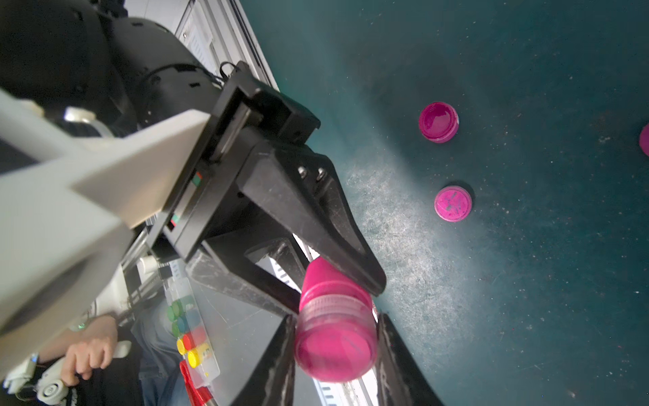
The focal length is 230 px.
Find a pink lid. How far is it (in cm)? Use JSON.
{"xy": [438, 117], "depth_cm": 21.0}
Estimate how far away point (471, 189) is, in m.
0.22
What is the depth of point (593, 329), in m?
0.18
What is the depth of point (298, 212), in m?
0.10
